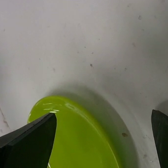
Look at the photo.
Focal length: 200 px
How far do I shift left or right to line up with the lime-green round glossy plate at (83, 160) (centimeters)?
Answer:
left: 2.4
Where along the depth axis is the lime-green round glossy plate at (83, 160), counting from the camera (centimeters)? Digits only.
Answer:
20.3
